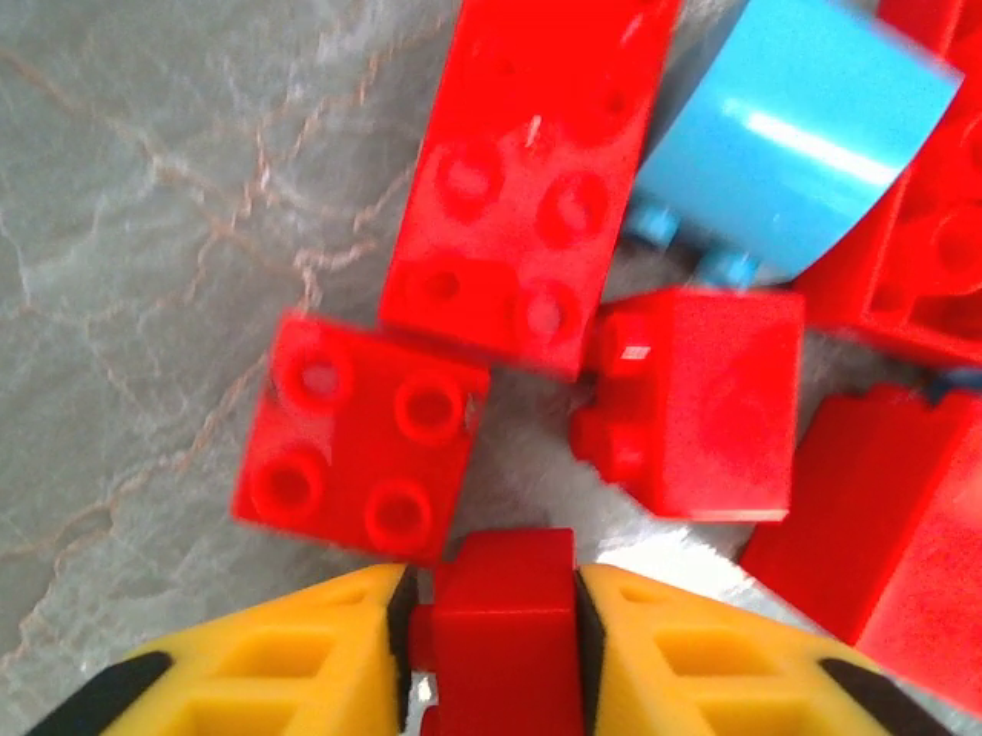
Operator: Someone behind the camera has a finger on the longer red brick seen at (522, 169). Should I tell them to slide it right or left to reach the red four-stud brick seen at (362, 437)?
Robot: Left.
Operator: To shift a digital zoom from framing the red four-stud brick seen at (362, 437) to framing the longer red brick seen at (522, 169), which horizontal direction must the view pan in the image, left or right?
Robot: Right.
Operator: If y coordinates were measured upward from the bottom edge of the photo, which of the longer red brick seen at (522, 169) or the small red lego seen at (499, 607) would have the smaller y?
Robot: The small red lego.
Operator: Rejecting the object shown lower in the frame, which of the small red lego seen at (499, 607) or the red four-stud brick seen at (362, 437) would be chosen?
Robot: The red four-stud brick.
